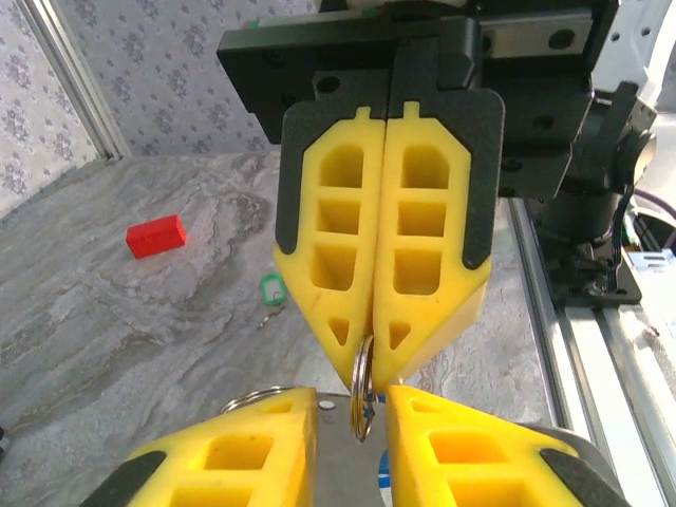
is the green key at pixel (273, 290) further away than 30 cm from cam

Yep

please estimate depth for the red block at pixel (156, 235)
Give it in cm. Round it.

48 cm

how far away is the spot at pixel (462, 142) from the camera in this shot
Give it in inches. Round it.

4 in

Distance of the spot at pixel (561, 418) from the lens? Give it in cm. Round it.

28 cm

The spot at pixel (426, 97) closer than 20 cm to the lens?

Yep

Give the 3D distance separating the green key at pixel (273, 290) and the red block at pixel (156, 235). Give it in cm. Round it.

17 cm

